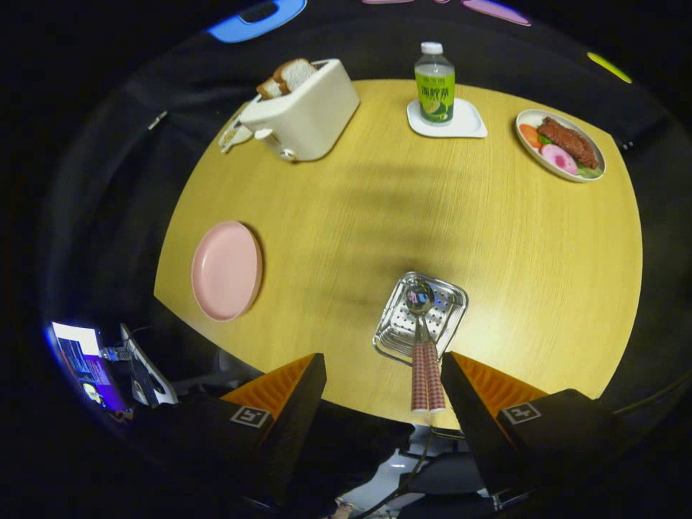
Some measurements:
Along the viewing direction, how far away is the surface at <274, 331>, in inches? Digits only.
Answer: 15.2
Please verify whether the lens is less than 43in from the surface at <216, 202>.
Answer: Yes.
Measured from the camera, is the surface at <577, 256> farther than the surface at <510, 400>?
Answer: Yes.
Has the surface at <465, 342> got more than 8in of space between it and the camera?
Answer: Yes.
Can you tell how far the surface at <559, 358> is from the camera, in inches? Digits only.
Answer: 7.9
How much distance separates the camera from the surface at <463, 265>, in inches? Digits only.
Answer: 11.5
